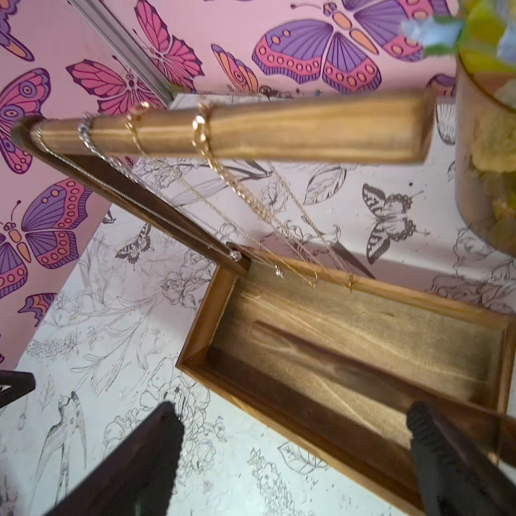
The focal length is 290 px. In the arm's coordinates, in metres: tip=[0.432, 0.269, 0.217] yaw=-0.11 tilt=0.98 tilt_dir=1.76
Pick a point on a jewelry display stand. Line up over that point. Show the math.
Jewelry display stand: pixel (442, 342)
Where the gripper would land: (386, 410)
Error right in the picture ≈ 0.056 m
Error up in the picture ≈ 0.051 m
Picture right, in the arm's axes = (cos(yaw), sin(yaw)) = (cos(-0.11), sin(-0.11)) = (0.994, -0.110)
Picture up, in the arm's axes = (-sin(yaw), cos(yaw)) = (0.110, 0.994)
Move = error right × picture right + error up × picture up = 0.056 × (0.994, -0.110) + 0.051 × (0.110, 0.994) = (0.061, 0.045) m
New position = tip + move = (0.432, 0.269) + (0.061, 0.045) = (0.493, 0.314) m
Length of the move = √(0.061² + 0.045²) = 0.076 m
Lined up to begin with (within 0.02 m)? 0.076 ≥ 0.02, so no
